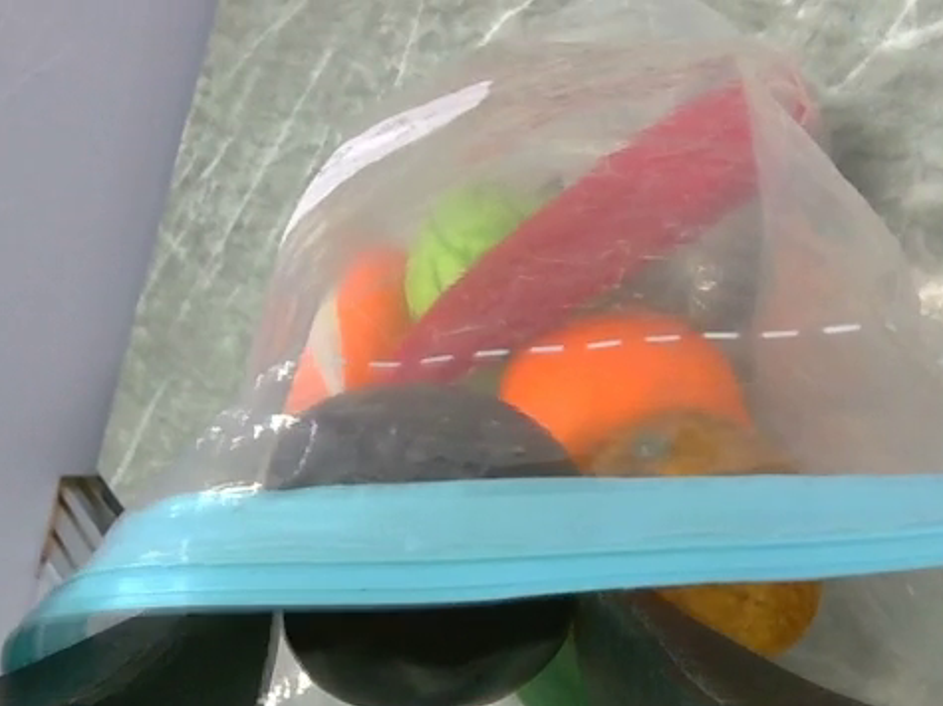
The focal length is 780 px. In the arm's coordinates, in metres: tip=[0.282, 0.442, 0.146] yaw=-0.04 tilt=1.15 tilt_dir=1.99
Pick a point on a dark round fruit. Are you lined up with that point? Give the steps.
Dark round fruit: at (400, 661)
Going straight down, the gripper lands at: (731, 554)
Gap right in the image ≈ 0.014 m, ignoring height (the point only appears left of the landing spot because of the viewpoint)
Gap up in the image ≈ -0.013 m
Image right, in the arm's axes = (cos(yaw), sin(yaw)) = (cos(-0.04), sin(-0.04)) = (0.999, -0.040)
Image up, in the arm's axes = (-sin(yaw), cos(yaw)) = (0.040, 0.999)
Move = gap right * image right + gap up * image up = 0.014 * (0.999, -0.040) + (-0.013) * (0.040, 0.999) = (0.013, -0.014) m
Goal = tip + move = (0.282, 0.442) + (0.013, -0.014) = (0.295, 0.428) m
Distance to move = sqrt(0.013^2 + (-0.014)^2) = 0.019 m
Lined up (within 0.02 m)? 0.019 < 0.02, so yes
